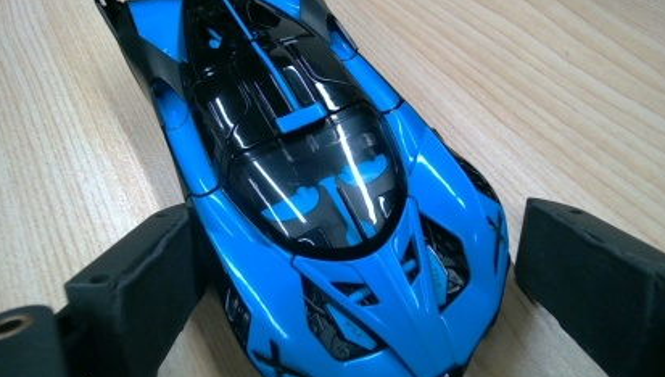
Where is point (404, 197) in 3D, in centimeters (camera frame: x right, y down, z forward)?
(1.6, 0.2, 7.5)

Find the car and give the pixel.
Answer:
[313,197]

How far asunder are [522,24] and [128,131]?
0.16 meters

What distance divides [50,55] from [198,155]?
115mm

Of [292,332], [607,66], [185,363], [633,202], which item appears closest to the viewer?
[292,332]

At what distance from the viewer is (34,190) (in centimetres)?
11.2

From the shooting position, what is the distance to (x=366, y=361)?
0.218ft

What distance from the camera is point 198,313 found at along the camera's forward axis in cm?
9.2

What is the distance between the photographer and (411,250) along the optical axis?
0.07 meters

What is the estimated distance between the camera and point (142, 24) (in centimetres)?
8.6

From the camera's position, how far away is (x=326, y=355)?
6.6cm

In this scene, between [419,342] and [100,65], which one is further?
[100,65]

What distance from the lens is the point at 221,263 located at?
2.82 inches

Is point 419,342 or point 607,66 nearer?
point 419,342

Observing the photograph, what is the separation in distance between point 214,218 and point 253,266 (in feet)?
0.04

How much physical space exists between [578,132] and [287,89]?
106 millimetres

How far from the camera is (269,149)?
75 millimetres

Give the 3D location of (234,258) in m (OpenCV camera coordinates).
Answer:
(-0.020, 0.014, 0.071)
